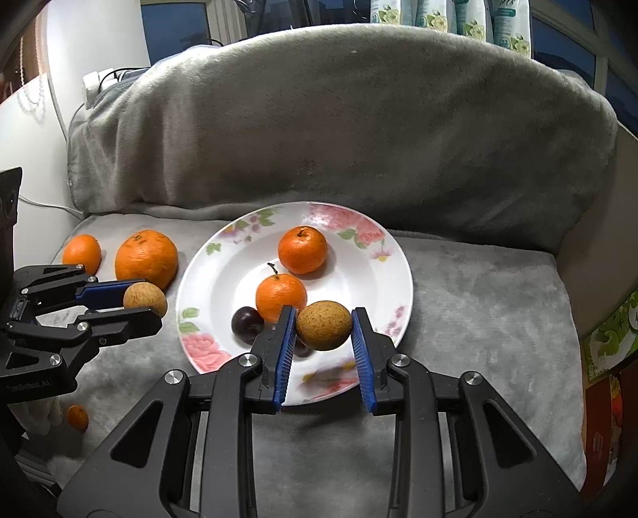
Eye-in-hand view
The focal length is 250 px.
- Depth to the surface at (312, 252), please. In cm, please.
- 18.9 centimeters
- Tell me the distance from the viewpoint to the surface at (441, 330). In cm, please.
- 16.0 centimeters
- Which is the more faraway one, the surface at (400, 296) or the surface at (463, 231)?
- The surface at (463, 231)
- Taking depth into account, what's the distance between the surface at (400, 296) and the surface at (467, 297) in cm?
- 7.0 centimeters
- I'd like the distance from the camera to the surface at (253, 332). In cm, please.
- 16.2 centimeters
